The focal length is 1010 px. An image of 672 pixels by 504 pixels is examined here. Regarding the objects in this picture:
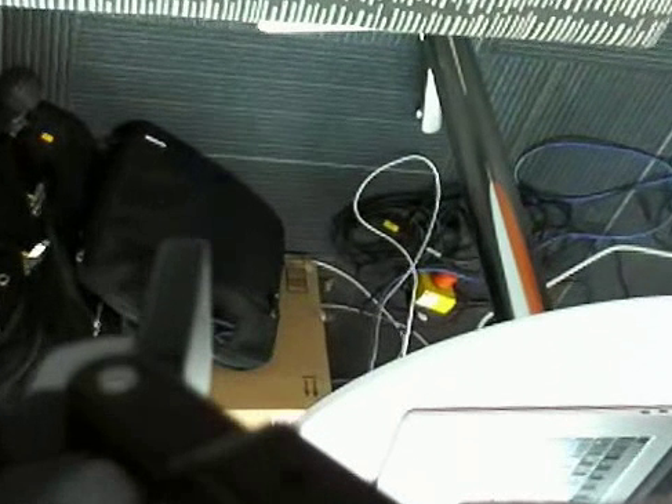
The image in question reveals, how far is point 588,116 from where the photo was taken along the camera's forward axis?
161.0 centimetres

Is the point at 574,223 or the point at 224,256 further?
the point at 574,223

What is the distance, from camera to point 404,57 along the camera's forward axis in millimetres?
1439

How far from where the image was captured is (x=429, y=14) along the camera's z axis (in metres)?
0.661

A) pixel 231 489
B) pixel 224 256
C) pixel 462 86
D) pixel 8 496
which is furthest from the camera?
pixel 224 256

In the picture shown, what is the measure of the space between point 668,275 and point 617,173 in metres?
0.339

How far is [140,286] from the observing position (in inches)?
53.86

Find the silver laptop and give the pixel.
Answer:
(486, 450)

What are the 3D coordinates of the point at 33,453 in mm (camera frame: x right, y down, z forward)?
(-33, 22, 113)

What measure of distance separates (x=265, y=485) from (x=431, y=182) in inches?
62.34

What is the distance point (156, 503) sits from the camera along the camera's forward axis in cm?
10.2

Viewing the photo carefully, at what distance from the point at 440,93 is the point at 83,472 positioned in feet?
3.679

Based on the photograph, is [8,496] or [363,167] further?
[363,167]

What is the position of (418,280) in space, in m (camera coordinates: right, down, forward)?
(0.142, 0.048, 1.780)

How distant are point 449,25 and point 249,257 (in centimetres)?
89.5

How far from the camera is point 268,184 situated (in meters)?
1.627

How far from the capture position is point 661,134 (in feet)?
5.443

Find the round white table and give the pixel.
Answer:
(610, 341)

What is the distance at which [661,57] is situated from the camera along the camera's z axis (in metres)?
1.528
